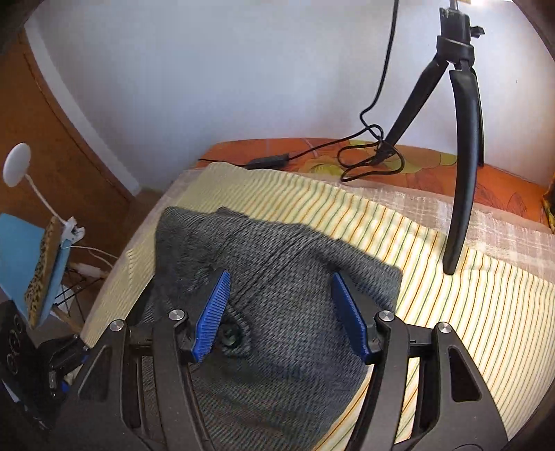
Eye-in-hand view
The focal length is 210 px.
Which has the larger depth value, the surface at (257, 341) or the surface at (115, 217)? surface at (115, 217)
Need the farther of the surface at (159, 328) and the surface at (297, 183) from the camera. surface at (297, 183)
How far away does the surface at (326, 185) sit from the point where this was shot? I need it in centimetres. 23.7
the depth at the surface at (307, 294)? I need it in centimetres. 11.9
